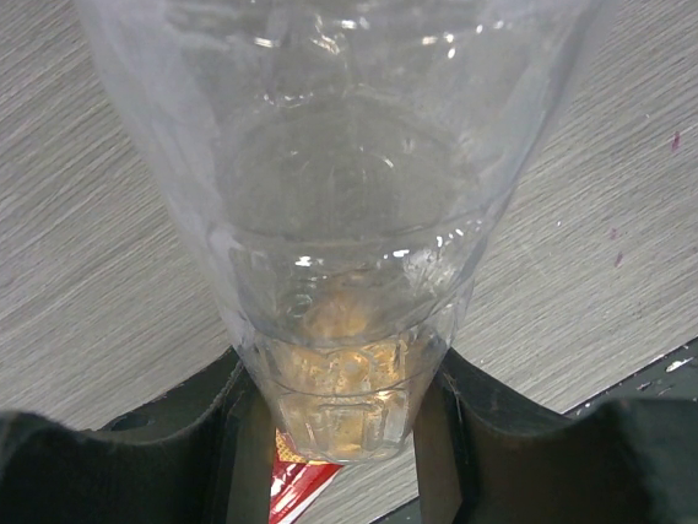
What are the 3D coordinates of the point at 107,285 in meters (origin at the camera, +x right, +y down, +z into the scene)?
(-0.141, 0.014, 0.281)

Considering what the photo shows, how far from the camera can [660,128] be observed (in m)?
0.269

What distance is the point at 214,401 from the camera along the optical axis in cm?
8.6

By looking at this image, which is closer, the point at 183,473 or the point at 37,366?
the point at 183,473

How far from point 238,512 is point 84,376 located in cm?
24.3

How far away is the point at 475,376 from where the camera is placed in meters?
0.098

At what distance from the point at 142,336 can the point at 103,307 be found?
0.028 m

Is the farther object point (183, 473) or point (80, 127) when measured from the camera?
point (80, 127)

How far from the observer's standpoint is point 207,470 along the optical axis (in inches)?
2.90

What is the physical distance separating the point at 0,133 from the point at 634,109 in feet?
1.158

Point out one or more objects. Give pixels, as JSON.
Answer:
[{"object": "clear bottle", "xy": [342, 345]}]

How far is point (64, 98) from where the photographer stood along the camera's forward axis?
26.5cm

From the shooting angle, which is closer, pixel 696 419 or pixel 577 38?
pixel 696 419

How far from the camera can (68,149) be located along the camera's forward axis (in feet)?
0.883

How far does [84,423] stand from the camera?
29.3 cm

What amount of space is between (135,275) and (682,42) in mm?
333

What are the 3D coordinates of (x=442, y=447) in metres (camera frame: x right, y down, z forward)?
(0.017, 0.034, 0.088)

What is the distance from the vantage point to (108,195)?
0.273 metres
